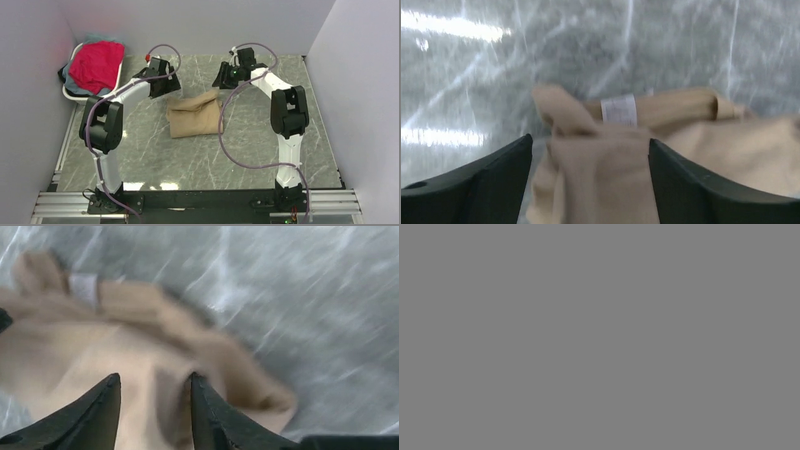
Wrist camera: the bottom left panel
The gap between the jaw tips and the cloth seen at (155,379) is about 1.4 cm.
